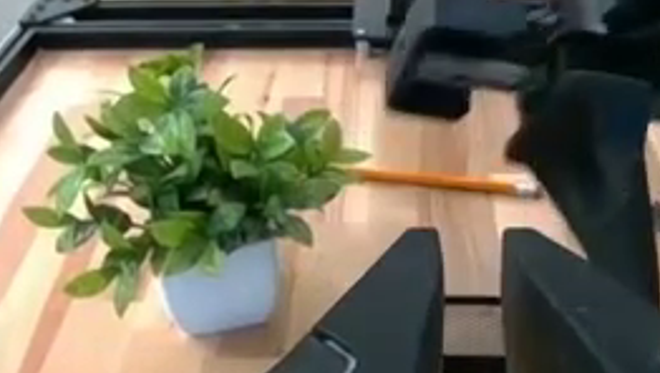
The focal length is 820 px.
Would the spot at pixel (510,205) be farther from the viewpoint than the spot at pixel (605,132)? yes
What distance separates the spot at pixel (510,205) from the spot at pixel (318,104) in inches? Just about 7.8 inches.
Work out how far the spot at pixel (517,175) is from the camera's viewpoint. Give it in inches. The depth is 23.2 inches.
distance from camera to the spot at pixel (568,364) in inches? Maybe 3.1 inches.
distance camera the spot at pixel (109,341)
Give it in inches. Depth: 19.1 inches.
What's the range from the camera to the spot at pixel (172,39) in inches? Its depth is about 30.7 inches.
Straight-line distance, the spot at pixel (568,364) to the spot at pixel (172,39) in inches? Estimated: 29.1 inches.
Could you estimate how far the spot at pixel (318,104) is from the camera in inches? I'd estimate 27.0 inches.
